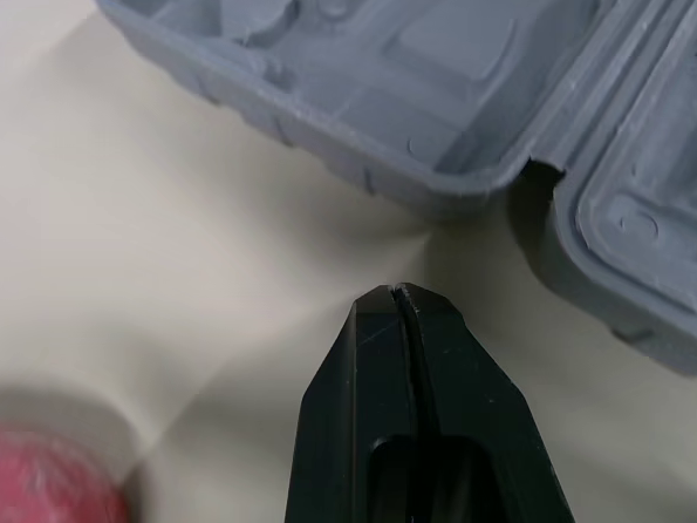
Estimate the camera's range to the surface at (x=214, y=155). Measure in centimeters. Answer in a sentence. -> The surface at (x=214, y=155) lies at roughly 12.0 cm from the camera.
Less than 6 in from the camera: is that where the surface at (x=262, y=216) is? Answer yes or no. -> Yes
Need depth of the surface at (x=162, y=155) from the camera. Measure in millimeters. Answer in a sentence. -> From where the picture was taken, the surface at (x=162, y=155) is about 121 mm away.
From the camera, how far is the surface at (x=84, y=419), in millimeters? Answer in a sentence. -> Along the camera's viewing axis, the surface at (x=84, y=419) is 96 mm out.
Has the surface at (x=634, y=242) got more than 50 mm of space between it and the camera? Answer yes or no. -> Yes
